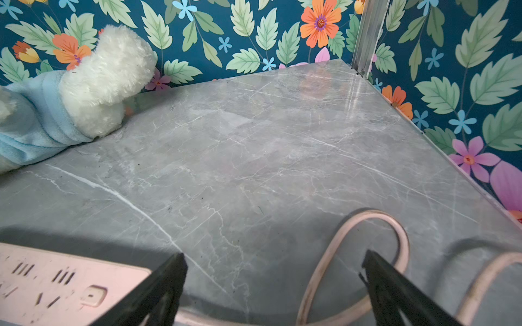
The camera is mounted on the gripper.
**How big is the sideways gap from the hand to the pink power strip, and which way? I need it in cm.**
For the pink power strip: 15.9 centimetres to the left.

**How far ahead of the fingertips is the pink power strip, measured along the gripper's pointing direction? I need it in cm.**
Roughly 1.8 centimetres ahead of the tips.

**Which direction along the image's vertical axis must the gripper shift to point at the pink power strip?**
Down, in the camera frame.

